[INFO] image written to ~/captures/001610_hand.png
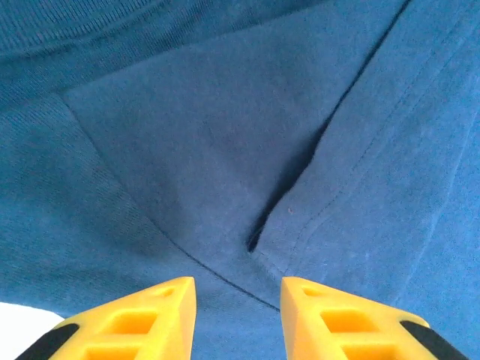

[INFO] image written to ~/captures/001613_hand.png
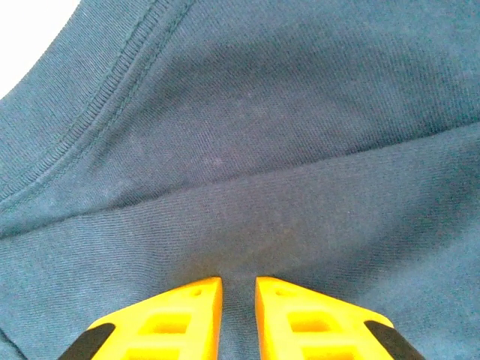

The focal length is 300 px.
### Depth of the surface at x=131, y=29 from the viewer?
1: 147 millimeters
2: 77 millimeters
2

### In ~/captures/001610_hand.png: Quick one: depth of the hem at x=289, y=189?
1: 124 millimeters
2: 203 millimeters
1

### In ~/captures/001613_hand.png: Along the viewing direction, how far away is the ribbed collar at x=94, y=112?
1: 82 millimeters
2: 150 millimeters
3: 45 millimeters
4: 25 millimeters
1

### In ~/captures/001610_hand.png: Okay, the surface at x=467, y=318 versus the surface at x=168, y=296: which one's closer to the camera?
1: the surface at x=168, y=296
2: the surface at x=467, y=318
1

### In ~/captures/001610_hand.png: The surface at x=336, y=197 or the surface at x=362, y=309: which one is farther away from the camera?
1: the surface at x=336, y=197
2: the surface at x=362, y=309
1

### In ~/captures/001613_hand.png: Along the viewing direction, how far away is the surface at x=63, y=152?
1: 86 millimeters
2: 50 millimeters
1

